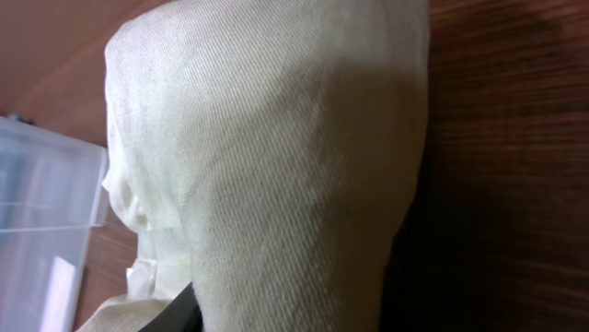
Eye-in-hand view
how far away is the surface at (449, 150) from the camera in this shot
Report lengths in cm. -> 10.3 cm.
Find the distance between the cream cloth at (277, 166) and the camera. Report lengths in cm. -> 6.2 cm.
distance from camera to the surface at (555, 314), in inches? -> 3.2 in.
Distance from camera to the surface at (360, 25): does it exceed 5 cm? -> Yes.
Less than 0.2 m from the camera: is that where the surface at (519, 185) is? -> Yes.
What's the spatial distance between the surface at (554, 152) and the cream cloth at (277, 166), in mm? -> 84 mm.
